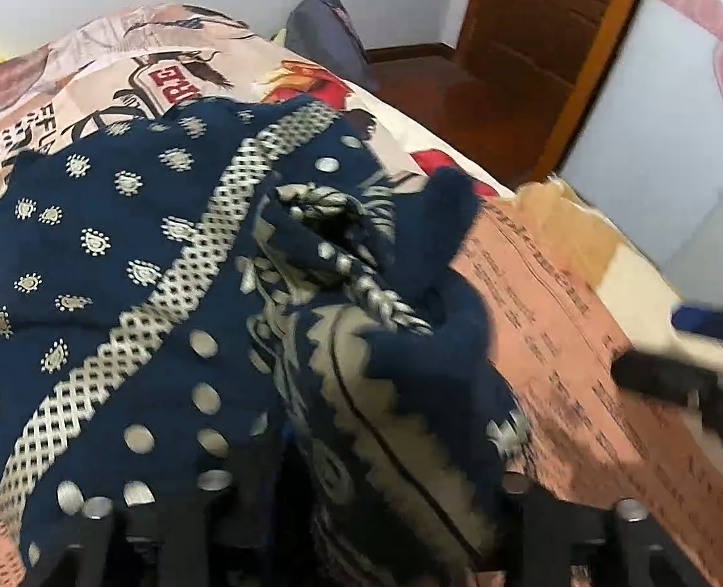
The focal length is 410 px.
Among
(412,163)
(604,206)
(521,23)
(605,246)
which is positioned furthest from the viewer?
(521,23)

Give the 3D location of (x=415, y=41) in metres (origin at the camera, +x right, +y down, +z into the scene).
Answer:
(0.263, -1.254, 1.708)

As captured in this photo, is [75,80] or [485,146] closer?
[75,80]

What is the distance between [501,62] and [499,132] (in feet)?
1.695

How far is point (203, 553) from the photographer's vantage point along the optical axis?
5.4 centimetres

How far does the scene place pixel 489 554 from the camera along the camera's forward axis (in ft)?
0.222

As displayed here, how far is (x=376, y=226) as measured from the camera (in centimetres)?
12.8

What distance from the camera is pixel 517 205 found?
0.308m

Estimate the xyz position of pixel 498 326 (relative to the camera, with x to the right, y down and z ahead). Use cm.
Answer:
(8.9, 2.1, 25.1)

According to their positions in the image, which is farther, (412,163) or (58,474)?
(412,163)

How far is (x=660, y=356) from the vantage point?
4.55 inches

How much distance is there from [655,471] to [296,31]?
146.8 cm

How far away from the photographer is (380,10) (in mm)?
1442

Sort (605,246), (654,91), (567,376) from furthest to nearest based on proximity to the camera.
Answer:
(654,91) > (605,246) > (567,376)

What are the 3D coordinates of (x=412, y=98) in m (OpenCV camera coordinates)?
(0.203, -0.791, 1.489)

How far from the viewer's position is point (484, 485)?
7.6 centimetres

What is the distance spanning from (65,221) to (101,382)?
0.063 meters

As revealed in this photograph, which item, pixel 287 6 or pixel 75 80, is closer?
pixel 75 80

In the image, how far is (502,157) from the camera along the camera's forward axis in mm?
1324

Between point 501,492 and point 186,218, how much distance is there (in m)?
0.132

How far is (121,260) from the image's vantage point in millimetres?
121

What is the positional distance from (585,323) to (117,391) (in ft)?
0.889
